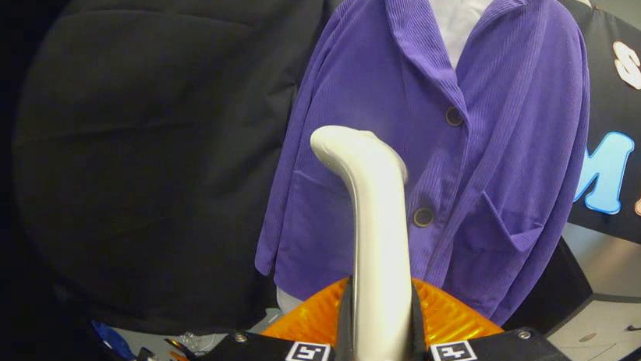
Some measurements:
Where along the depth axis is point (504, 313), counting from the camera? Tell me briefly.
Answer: The z-distance from the camera to point (504, 313) is 239 mm.
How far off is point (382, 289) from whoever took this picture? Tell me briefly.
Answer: Point (382, 289) lies at roughly 107 mm from the camera.
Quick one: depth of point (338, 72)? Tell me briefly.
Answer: Measured from the camera, point (338, 72) is 292 mm away.
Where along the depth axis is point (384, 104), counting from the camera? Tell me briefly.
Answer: The camera's distance to point (384, 104) comes out to 266 mm.
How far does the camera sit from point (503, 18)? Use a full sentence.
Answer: From the viewpoint of this photo, point (503, 18) is 174 mm away.
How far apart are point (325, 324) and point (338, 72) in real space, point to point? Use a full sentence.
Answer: In the real scene, point (325, 324) and point (338, 72) are separated by 300 mm, point to point.
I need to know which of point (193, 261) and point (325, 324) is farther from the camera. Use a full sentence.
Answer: Comparing point (193, 261) with point (325, 324), the object at greater depth is point (193, 261).
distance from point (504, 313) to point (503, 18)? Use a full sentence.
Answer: Point (503, 18) lies at a distance from point (504, 313) of about 440 mm.
